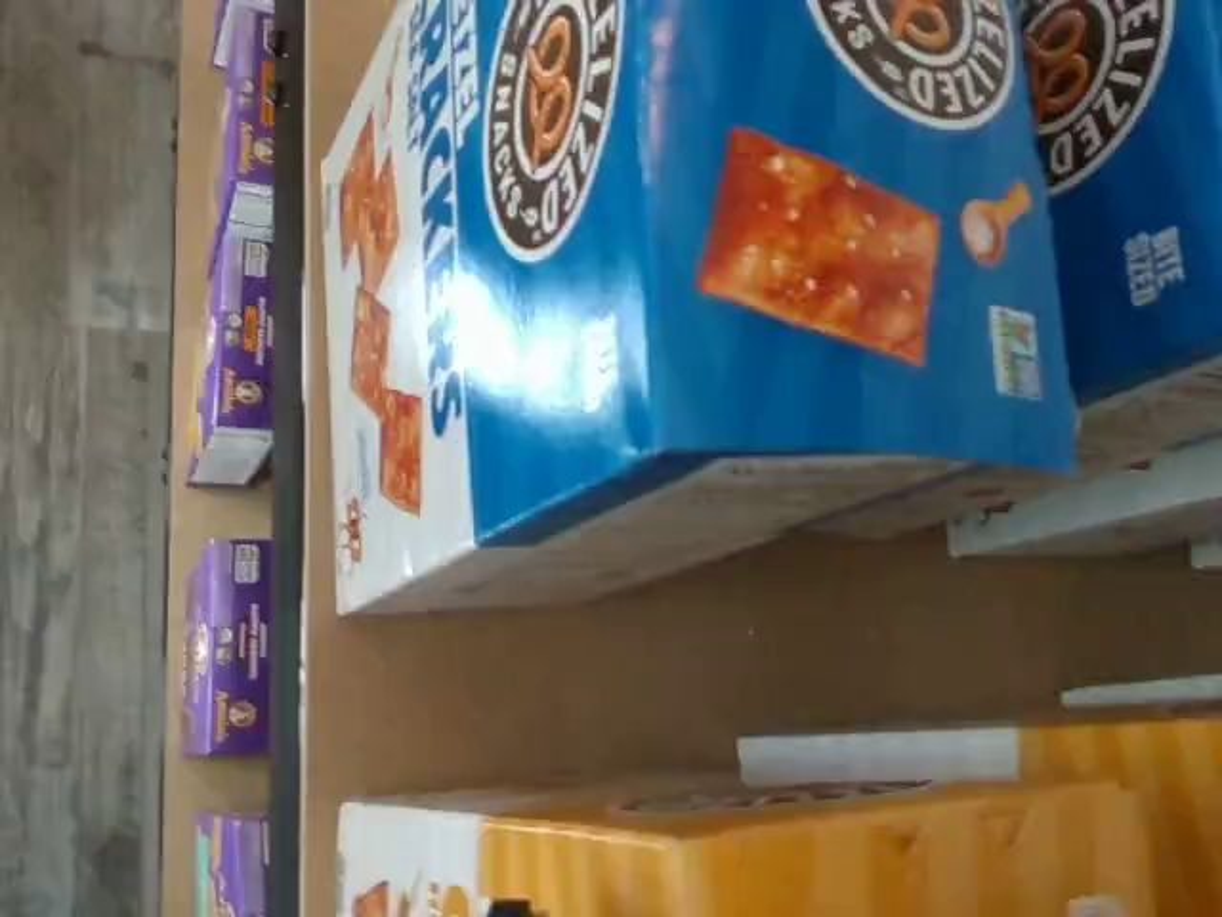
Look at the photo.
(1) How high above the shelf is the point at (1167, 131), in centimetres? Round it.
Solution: 20
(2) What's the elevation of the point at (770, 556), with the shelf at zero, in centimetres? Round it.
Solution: 0
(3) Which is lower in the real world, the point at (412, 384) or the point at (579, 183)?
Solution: point at (412, 384)
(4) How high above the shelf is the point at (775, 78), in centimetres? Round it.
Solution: 22
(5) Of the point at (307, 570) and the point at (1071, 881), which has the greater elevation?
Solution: point at (1071, 881)
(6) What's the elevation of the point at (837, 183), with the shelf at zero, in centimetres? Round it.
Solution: 22
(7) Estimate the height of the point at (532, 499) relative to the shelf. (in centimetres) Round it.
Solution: 17
